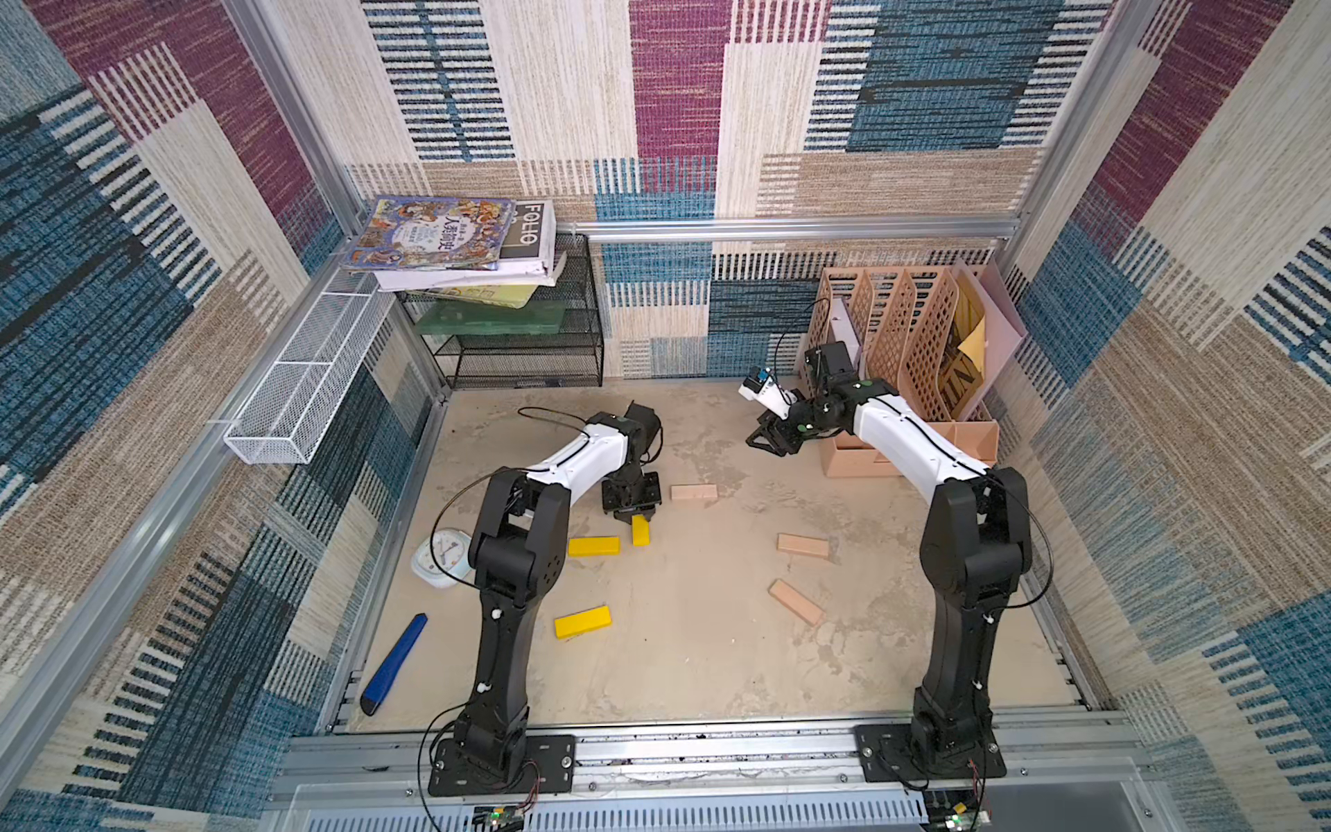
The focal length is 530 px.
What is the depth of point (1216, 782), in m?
0.664
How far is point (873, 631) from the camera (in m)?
0.869
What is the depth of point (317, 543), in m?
0.839
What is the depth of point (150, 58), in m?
0.580
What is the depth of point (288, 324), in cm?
77.3
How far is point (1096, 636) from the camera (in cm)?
83.9
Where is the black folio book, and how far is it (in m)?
(529, 258), 0.820 m
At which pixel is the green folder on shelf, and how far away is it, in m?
(435, 317), 1.014 m
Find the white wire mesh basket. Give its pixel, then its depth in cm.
(286, 411), 72.5 cm
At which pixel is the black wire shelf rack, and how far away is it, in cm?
(475, 337), 116.2 cm
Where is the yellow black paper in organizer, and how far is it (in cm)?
(961, 369), 100.8 cm
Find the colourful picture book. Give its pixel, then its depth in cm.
(407, 233), 83.0 cm
